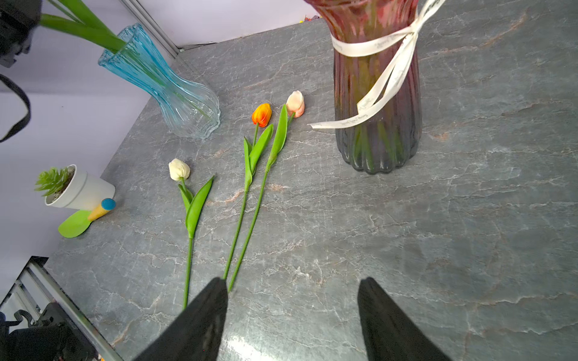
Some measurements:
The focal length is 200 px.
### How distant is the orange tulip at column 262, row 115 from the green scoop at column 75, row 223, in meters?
It's about 0.532 meters.

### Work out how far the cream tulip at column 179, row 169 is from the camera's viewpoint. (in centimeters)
That's 39.7 centimeters.

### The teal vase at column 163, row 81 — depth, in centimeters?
35.6 centimeters.

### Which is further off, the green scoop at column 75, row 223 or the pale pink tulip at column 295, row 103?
The farther one is the green scoop.

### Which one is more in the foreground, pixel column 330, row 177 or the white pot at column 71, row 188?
Pixel column 330, row 177 is nearer the lens.

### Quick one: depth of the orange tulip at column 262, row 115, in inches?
I'd estimate 14.9 inches.

